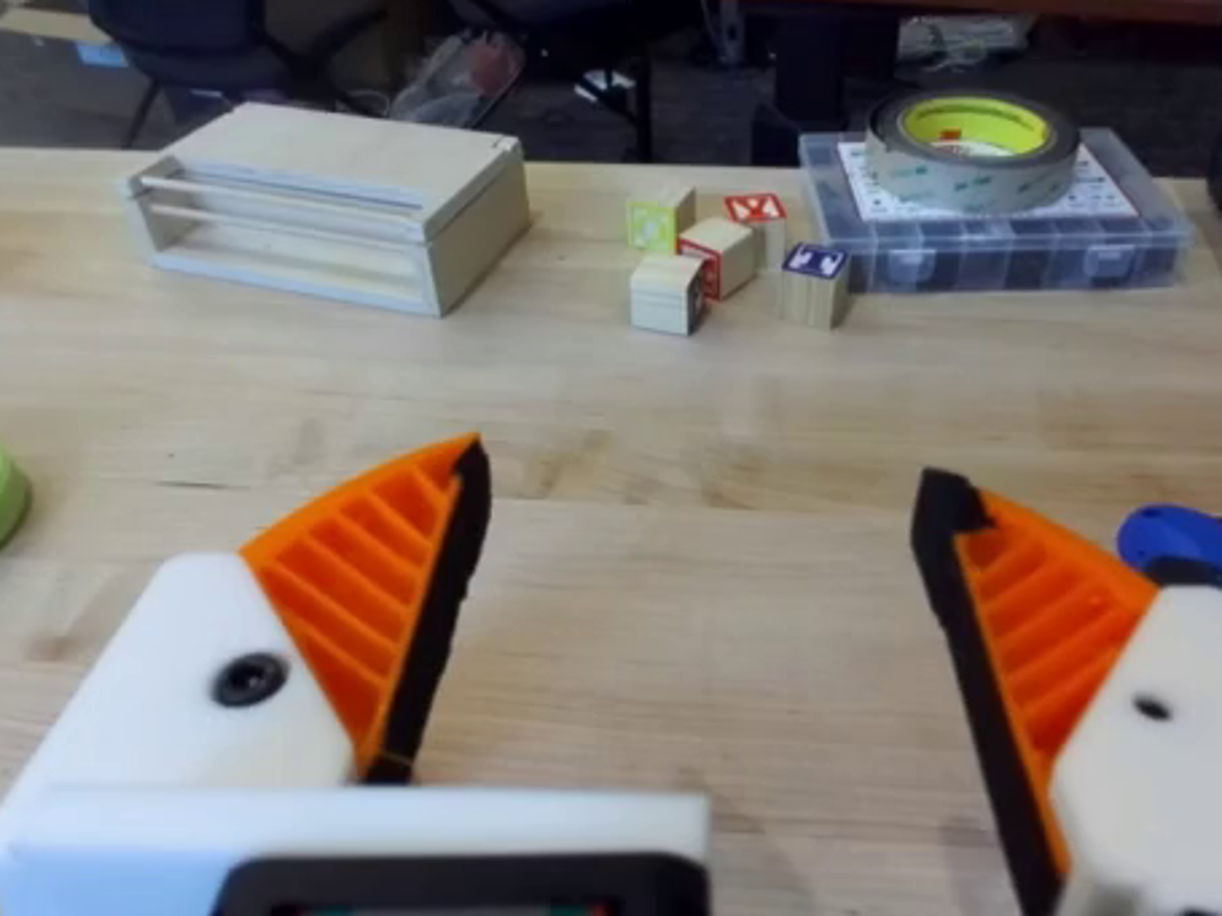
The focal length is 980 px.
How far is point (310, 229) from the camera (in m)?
0.53
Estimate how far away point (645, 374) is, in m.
0.47
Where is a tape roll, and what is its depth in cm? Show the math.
Position in the image: (968, 149)
Edge pixels: (868, 151), (1075, 151)
Apparent span = 1075 - 868 = 207 px
Physical span: about 10.7 cm
Depth = focal length * physical span / apparent span = 980 * 10.7 / 207 = 50.7 cm
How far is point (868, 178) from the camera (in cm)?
55.0
